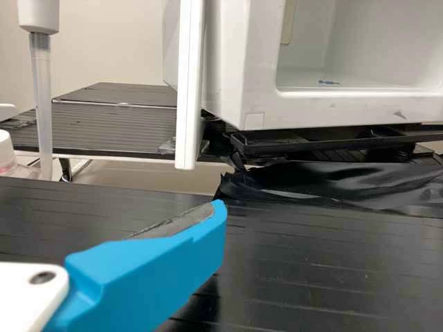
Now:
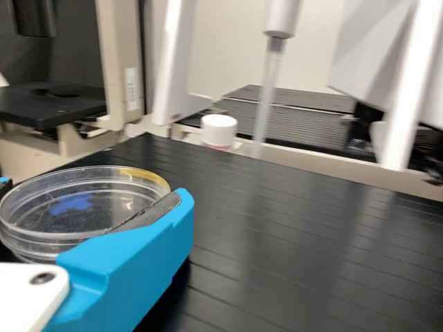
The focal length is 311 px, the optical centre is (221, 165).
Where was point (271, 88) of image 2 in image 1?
[42, 92]
